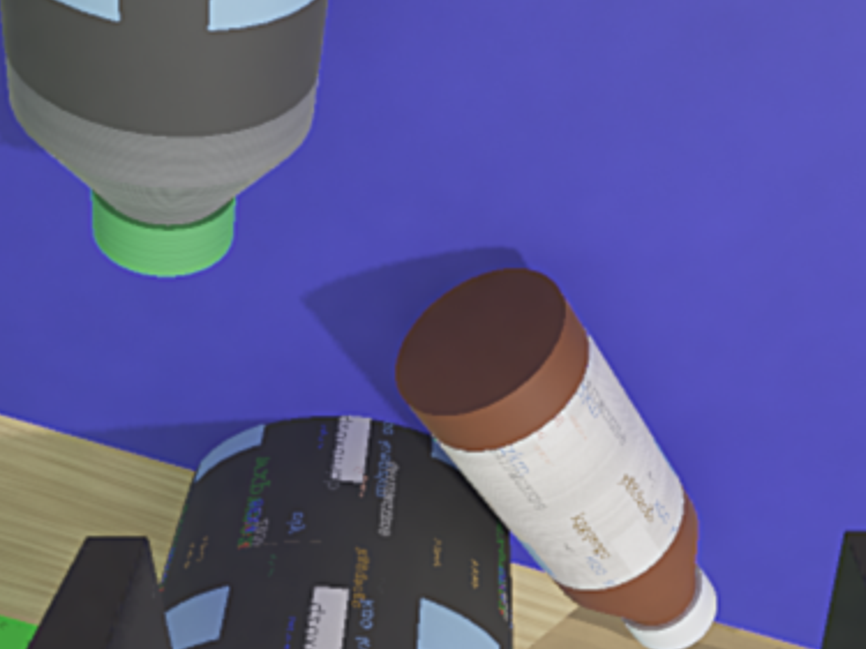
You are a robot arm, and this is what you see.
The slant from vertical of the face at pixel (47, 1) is 61 deg.
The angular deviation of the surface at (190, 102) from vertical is 70 deg.
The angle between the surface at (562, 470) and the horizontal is 21 deg.
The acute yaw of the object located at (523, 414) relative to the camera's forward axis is 32 deg.
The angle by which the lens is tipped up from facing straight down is 45 deg.
